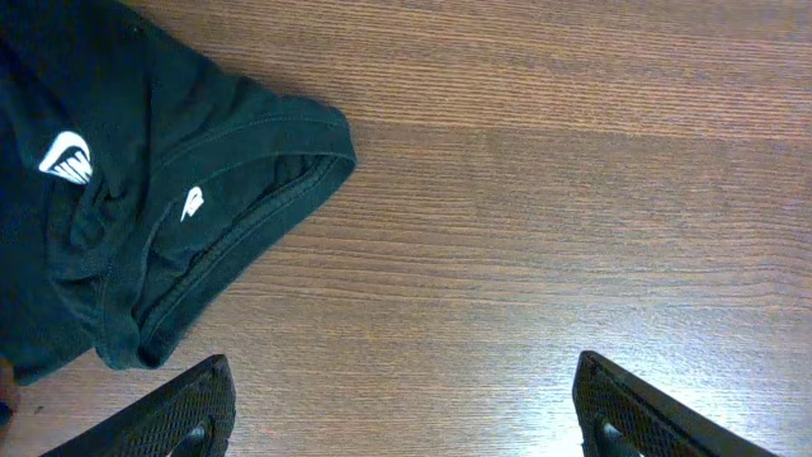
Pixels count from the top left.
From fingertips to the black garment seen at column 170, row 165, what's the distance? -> 17.1 cm
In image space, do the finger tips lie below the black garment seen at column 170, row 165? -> yes
